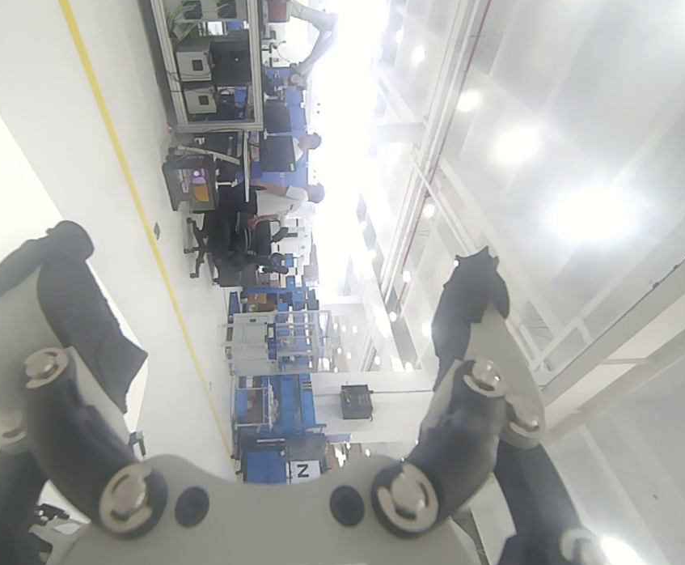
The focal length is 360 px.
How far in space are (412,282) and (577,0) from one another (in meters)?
4.964

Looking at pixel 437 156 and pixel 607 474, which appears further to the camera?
pixel 437 156

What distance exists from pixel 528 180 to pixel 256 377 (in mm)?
5250

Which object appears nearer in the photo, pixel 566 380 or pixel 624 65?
pixel 624 65

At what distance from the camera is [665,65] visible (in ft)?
12.481

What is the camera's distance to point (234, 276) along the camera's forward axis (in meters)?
4.888

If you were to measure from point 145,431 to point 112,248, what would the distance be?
4.470ft

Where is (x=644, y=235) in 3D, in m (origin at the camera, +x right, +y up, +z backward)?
(3.089, 0.542, -4.419)

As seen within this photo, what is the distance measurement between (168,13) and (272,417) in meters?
5.866

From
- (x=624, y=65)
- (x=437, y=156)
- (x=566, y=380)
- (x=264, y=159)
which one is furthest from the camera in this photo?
(x=437, y=156)

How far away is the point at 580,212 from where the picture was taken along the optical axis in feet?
16.051

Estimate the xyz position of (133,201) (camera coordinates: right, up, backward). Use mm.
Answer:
(-1452, 565, -2231)

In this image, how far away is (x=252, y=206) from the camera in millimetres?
3564

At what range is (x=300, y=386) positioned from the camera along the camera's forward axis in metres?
6.709

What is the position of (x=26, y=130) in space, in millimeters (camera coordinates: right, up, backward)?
(-1310, 627, -1230)

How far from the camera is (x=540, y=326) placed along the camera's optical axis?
19.424 ft

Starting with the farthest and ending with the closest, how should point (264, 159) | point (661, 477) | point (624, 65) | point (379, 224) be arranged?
point (379, 224)
point (661, 477)
point (624, 65)
point (264, 159)

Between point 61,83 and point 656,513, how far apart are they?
643.2 centimetres

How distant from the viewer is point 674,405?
4.649 m

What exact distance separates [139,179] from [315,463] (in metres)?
5.633

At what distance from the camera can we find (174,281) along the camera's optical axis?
314.6 centimetres

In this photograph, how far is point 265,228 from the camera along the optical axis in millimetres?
4254
